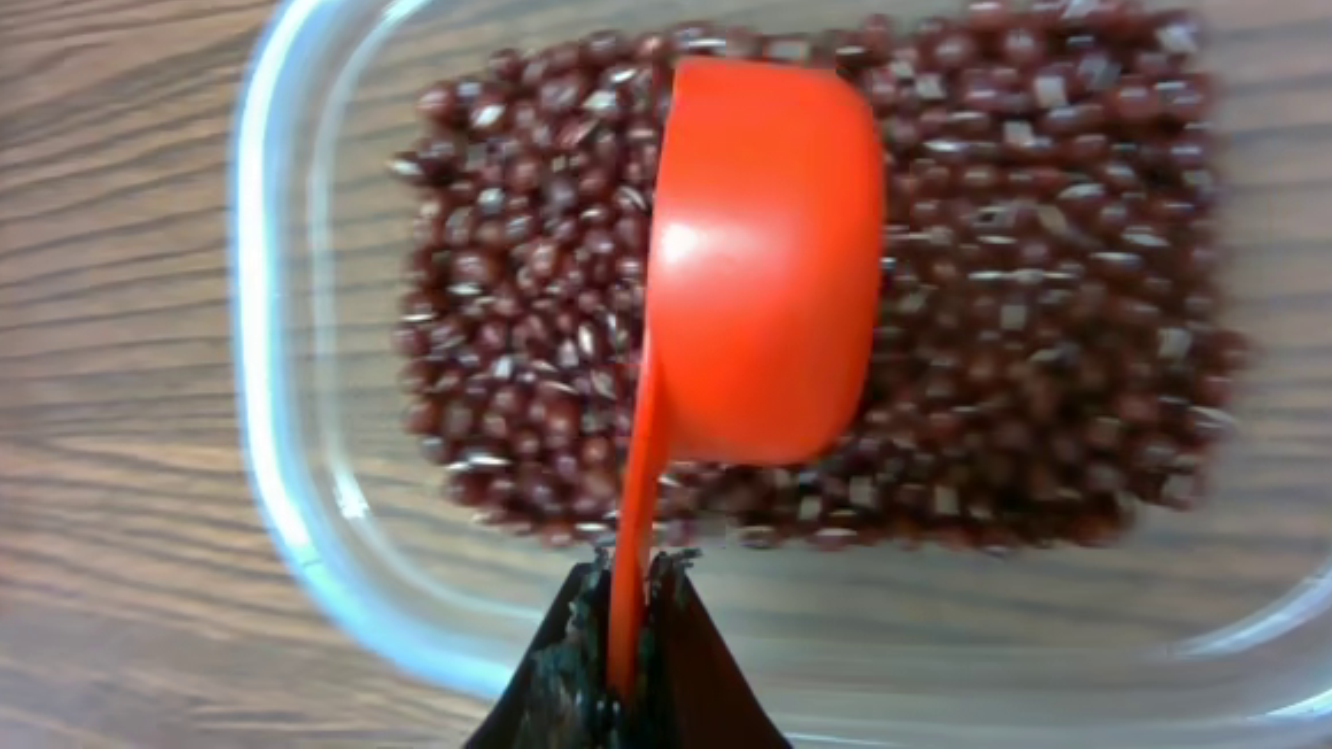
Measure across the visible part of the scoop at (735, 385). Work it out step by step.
Actual size ≈ 2.8 cm
Edge pixels: (641, 375), (858, 400)
Size in the image = sqrt((858 - 641)^2 + (400 - 375)^2) = 218 px
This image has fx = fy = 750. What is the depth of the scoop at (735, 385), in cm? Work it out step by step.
Distance = focal length * actual size / size in the image = 750 * 2.8 / 218 = 9.6 cm
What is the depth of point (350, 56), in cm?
19.3
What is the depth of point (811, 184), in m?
0.089
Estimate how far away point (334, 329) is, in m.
0.197
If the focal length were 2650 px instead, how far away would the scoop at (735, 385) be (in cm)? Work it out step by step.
Distance = focal length * actual size / size in the image = 2650 * 2.8 / 218 = 34.0 cm
